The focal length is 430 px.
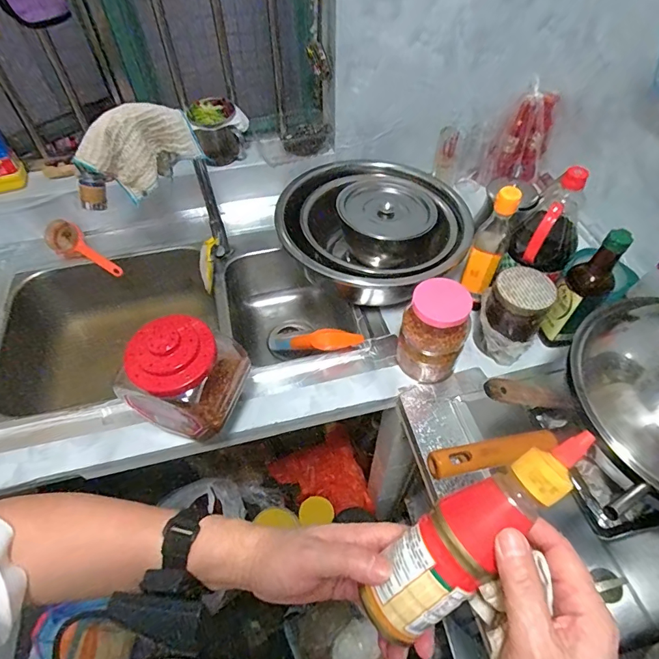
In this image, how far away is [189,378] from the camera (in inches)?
22.25

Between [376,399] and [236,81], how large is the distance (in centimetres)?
77.2

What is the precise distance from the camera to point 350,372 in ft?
2.546

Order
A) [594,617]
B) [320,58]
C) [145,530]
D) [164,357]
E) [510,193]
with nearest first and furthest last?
[594,617], [145,530], [164,357], [510,193], [320,58]

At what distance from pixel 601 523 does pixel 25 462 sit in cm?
87.7

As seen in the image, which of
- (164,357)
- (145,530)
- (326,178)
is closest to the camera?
(145,530)

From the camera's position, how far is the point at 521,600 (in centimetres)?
23.2

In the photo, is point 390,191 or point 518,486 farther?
point 390,191

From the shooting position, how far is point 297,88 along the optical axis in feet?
3.123

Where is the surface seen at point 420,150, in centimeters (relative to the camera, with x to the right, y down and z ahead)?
(21.6, -42.3, 100.5)

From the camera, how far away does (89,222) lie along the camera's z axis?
3.231ft

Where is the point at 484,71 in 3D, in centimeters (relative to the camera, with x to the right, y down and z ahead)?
(32.2, -53.5, 88.4)

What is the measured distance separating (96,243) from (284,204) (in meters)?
0.497

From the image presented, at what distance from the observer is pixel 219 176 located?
97.8 cm

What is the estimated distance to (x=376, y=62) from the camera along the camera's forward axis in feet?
2.747

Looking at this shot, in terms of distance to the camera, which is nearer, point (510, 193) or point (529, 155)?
point (510, 193)

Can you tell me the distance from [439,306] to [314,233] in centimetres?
37.7

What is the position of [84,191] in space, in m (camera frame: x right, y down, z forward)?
(-0.417, -0.236, 0.726)

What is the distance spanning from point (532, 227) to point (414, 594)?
619 mm

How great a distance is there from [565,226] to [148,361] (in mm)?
650

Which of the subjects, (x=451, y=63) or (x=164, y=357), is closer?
(x=164, y=357)

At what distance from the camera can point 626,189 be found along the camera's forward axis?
0.837m

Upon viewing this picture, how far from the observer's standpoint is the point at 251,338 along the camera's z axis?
1.032m
